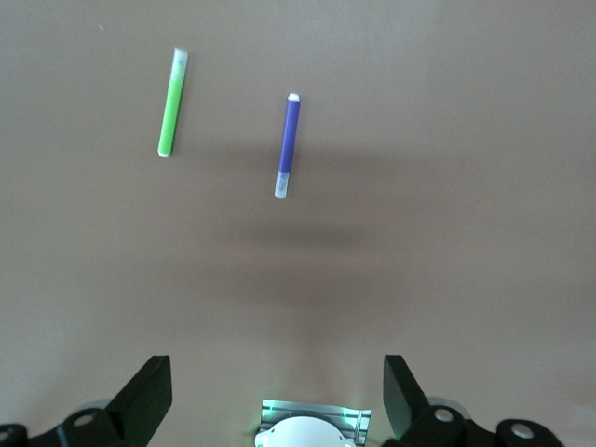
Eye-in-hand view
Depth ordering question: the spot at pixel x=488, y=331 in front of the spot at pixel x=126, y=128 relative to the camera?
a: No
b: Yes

a

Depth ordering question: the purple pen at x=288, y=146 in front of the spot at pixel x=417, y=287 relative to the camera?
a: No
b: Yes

b

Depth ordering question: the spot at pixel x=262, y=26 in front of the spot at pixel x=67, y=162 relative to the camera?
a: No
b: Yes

b

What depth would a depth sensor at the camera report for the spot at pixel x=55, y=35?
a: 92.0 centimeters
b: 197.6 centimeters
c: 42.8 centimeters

c

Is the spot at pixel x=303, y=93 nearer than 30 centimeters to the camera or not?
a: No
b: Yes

a

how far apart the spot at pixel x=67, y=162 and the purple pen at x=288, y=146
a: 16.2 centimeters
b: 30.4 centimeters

b

